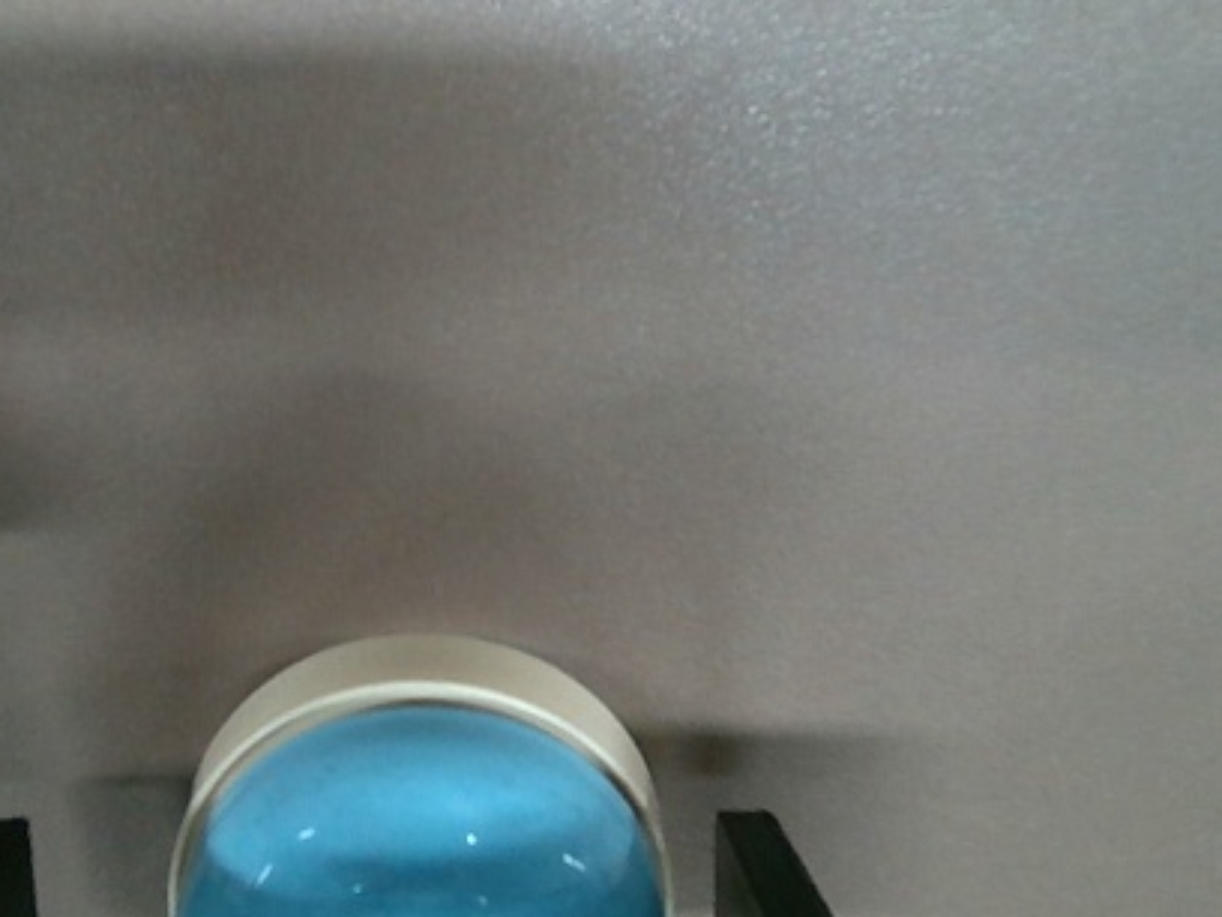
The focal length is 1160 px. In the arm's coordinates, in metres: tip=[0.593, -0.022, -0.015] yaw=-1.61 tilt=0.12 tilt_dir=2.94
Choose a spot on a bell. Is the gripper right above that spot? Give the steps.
Bell: at (423, 909)
Going straight down, the gripper lands at: (373, 837)
Offset right in the picture ≈ 0.008 m
Offset up in the picture ≈ 0.017 m (measured parallel to the ground, though from here the point appears below the landing spot)
Picture right, in the arm's axes = (cos(yaw), sin(yaw)) = (cos(-1.61), sin(-1.61)) = (-0.039, -0.999)
Picture up, in the arm's axes = (-sin(yaw), cos(yaw)) = (0.999, -0.039)
Move = offset right * picture right + offset up * picture up = 0.008 * (-0.039, -0.999) + 0.017 * (0.999, -0.039) = (0.017, -0.009) m
Target = tip + move = (0.593, -0.022) + (0.017, -0.009) = (0.610, -0.031) m
Distance to move = sqrt(0.017^2 + (-0.009)^2) = 0.019 m
Lined up (within 0.02 m)? 0.019 < 0.02, so yes
